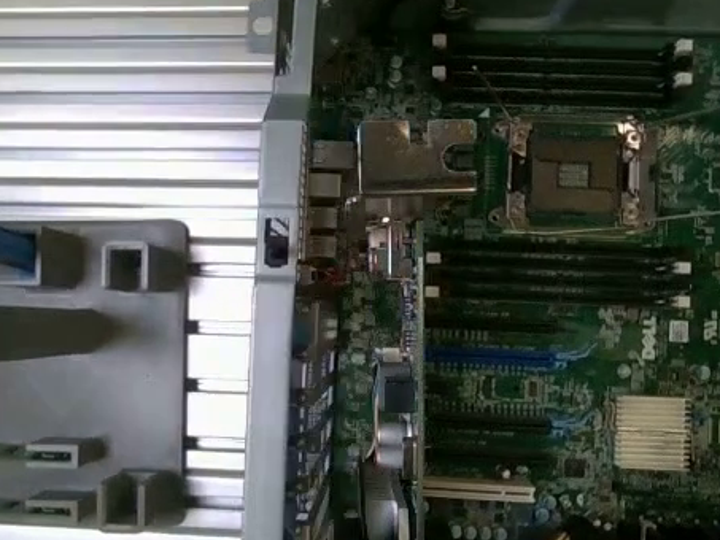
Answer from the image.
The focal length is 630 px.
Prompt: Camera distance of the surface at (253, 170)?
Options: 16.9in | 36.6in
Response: 16.9in

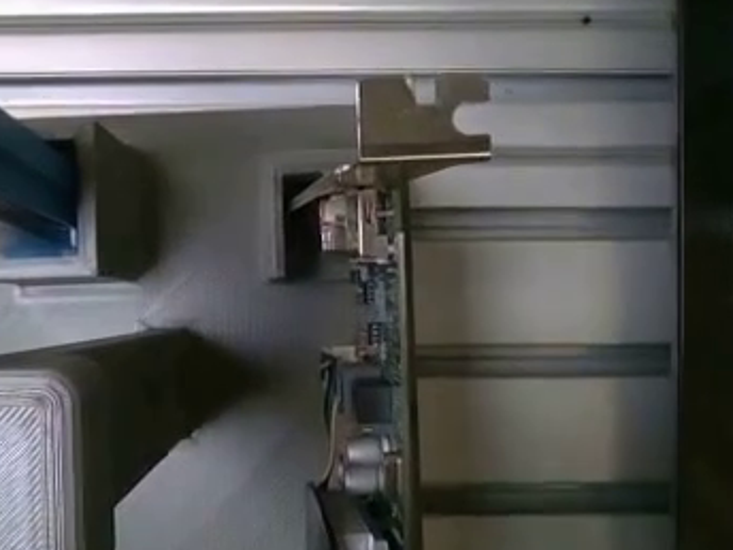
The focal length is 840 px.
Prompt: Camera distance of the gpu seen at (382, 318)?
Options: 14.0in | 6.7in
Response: 6.7in

